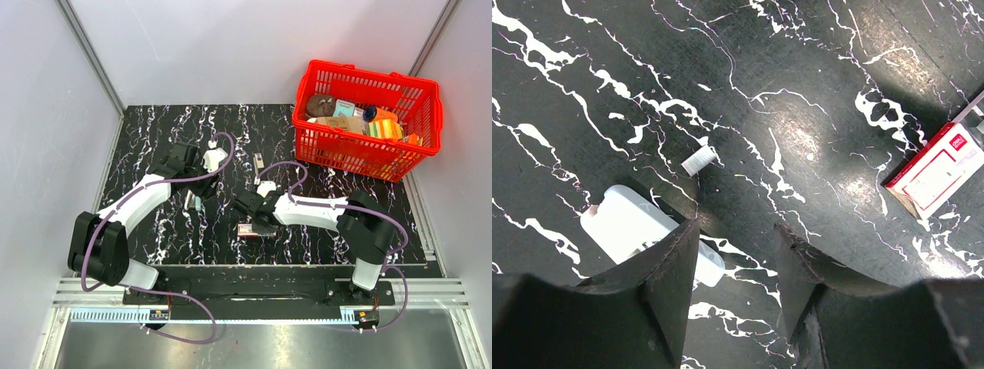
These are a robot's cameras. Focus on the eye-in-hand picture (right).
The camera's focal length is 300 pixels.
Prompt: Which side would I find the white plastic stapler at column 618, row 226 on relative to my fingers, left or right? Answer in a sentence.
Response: To reach the white plastic stapler at column 618, row 226, the hand has to go left.

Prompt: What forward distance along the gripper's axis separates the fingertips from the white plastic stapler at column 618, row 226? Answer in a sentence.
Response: Ignoring sideways offset, the white plastic stapler at column 618, row 226 is ahead of the fingertips along the approach axis by 3.2 cm.

